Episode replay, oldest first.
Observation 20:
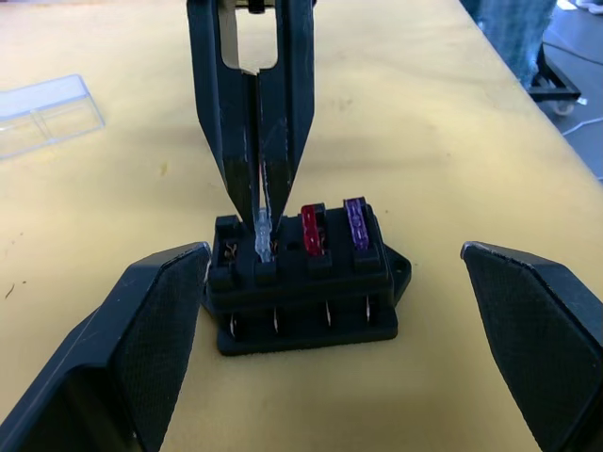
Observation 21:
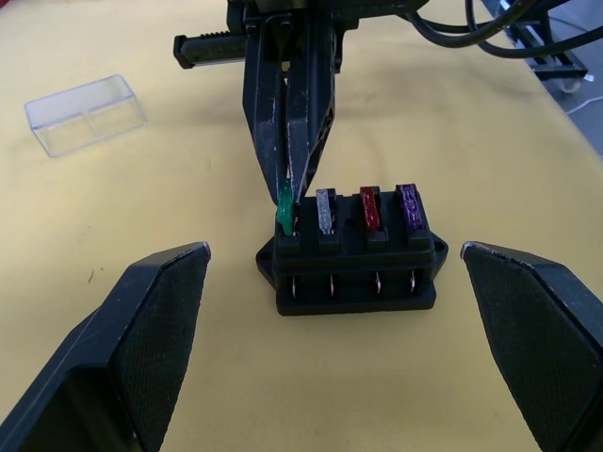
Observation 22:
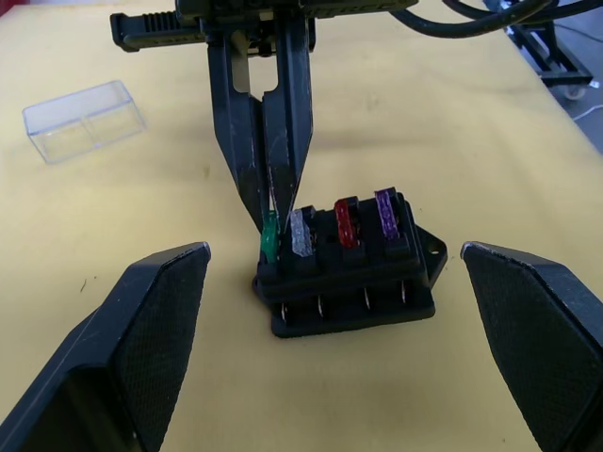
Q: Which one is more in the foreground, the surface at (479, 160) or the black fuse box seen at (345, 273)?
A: black fuse box seen at (345, 273)
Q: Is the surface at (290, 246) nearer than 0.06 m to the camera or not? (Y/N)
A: N
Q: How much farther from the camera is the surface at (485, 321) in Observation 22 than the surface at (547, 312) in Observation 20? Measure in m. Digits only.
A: 0.024
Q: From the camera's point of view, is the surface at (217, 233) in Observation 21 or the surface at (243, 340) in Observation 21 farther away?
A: surface at (217, 233) in Observation 21
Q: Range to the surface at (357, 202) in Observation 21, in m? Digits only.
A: 0.150
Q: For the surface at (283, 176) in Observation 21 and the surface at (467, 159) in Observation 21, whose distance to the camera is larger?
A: surface at (467, 159) in Observation 21
